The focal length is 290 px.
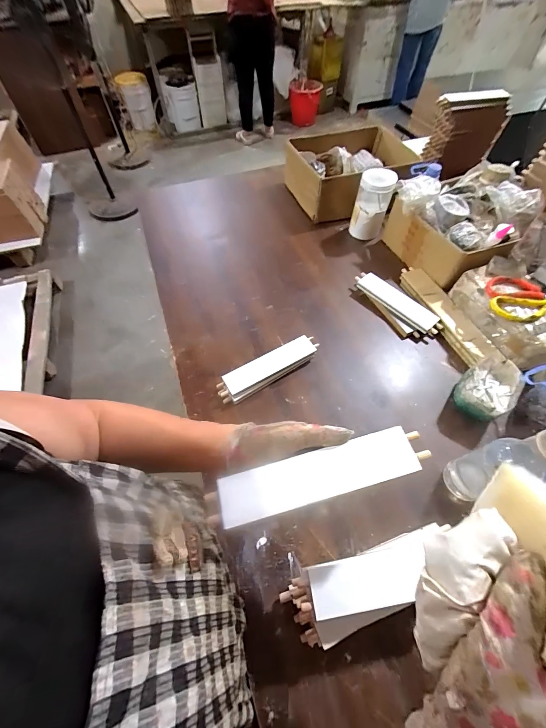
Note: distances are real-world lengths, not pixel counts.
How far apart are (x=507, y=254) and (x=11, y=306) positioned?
211.4cm

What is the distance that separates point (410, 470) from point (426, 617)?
111mm

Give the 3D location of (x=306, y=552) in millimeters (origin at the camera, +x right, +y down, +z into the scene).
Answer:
(50, 280, 438)

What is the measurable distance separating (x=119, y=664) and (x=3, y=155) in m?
2.67

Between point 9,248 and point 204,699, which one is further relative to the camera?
point 9,248

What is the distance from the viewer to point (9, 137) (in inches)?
73.10

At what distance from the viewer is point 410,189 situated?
66.4cm

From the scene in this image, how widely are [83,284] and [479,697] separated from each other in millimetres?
2265

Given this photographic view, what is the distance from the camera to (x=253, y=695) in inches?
14.20

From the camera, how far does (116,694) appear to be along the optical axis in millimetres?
157

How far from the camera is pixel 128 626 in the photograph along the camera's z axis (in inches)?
7.02

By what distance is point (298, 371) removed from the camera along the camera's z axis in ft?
1.97

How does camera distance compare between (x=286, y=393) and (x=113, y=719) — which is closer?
(x=113, y=719)

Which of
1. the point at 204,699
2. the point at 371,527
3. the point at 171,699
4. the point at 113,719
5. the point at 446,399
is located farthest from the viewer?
the point at 446,399

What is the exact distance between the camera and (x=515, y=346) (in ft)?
1.81

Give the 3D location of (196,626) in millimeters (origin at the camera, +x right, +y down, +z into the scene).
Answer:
(-60, 205, 230)

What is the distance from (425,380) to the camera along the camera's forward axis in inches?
23.40

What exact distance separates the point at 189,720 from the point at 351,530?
12.66 inches

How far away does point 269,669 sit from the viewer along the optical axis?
0.37 m

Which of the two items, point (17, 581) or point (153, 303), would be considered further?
point (153, 303)

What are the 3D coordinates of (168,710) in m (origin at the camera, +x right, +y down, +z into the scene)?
(-0.063, 0.209, 0.178)

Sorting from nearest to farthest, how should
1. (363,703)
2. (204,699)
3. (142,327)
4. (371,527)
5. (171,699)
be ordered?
(171,699), (204,699), (363,703), (371,527), (142,327)

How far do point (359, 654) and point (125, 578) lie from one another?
364 millimetres
